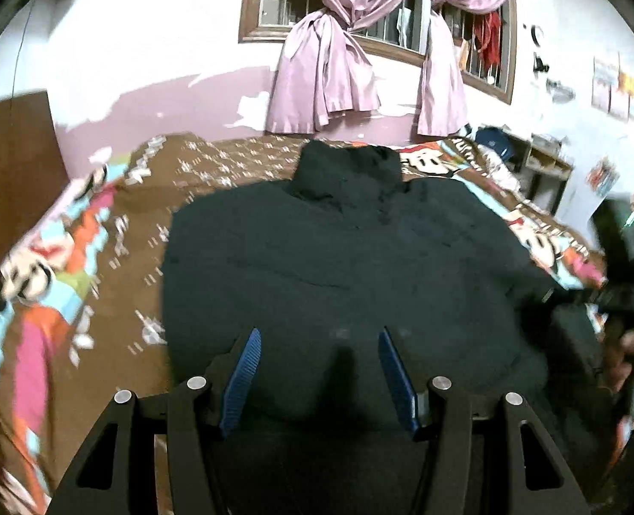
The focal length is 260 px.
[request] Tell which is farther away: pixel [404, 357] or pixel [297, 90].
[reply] pixel [297, 90]
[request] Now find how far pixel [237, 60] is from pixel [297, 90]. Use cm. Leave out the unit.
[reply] 28
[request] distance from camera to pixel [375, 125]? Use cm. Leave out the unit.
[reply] 114
